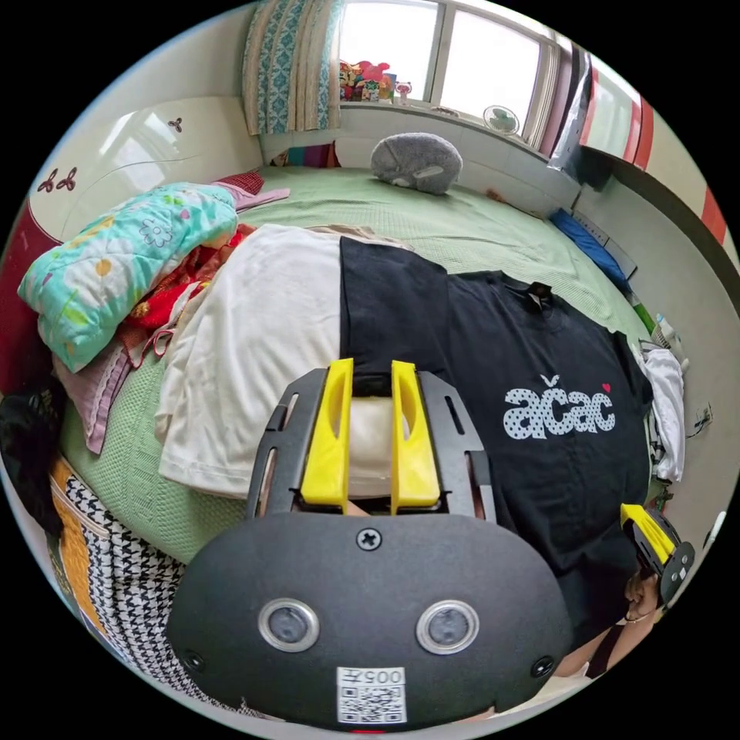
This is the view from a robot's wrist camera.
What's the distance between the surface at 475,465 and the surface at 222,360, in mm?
Around 198 millimeters, point to point.
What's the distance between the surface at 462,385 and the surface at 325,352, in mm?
Around 208 millimeters, point to point.
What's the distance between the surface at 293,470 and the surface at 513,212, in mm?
Around 1710 millimeters, point to point.
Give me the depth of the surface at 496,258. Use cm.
I'd estimate 52.7 centimeters.
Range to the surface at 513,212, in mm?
986 millimeters or so.
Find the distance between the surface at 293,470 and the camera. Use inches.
The camera is 2.6 inches from the surface at 293,470.
